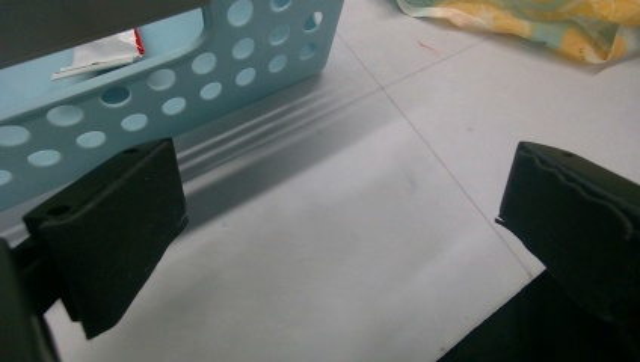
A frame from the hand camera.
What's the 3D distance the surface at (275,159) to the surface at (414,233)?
6.7 cm.

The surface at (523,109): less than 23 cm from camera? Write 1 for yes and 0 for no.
1

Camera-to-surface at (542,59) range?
18.9 cm.

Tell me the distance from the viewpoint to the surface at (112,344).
11.0 cm.

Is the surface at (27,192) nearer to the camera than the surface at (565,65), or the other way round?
The surface at (27,192).

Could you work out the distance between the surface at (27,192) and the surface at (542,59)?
25.7 cm.

